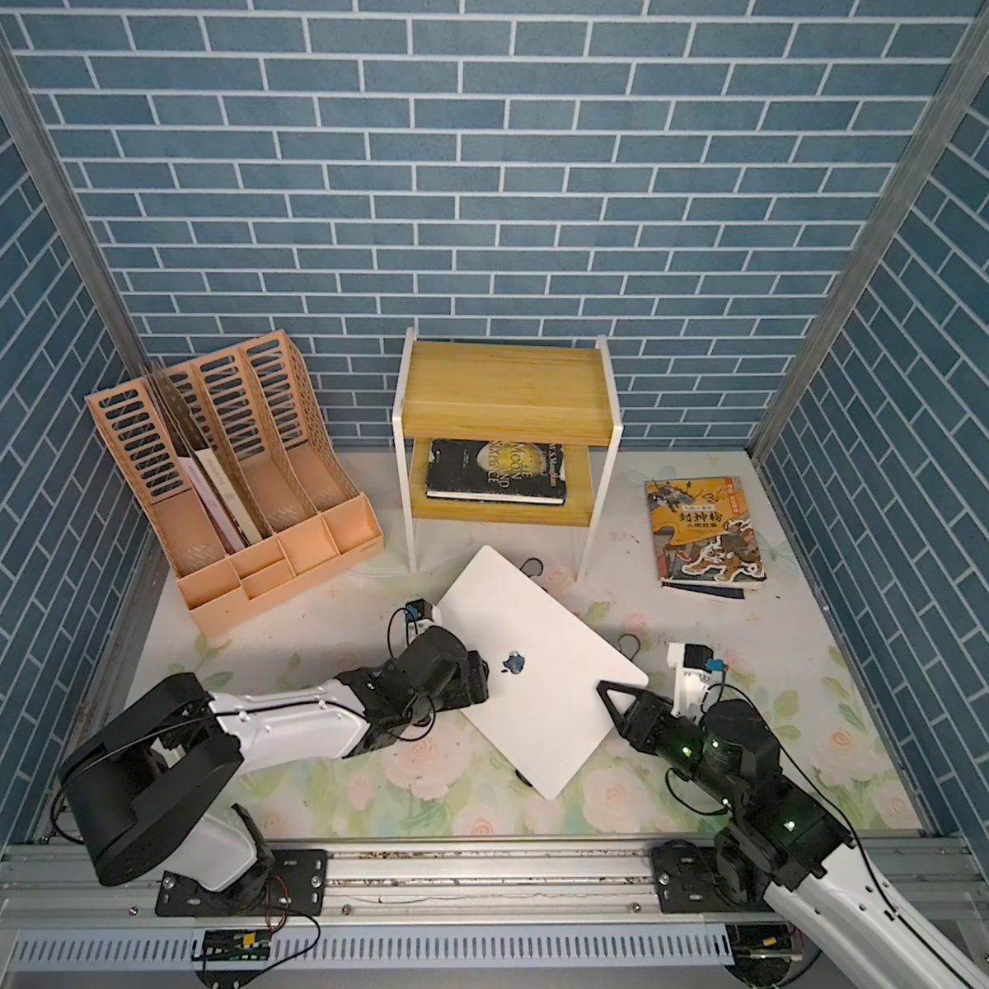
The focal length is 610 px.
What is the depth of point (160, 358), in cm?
109.6
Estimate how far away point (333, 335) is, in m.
1.063
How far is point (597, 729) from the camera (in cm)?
79.8
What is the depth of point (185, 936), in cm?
71.6
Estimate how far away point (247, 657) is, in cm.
94.8
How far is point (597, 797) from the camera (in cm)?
82.0
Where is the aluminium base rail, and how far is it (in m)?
(421, 884), 0.764 m
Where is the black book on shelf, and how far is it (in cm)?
(457, 470), 96.1 cm
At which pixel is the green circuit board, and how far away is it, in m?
(212, 946), 0.731 m
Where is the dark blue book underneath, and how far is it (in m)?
(709, 589), 1.024 m
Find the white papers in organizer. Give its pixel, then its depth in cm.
(234, 524), 93.0 cm
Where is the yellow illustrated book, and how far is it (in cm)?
(703, 530), 108.5 cm
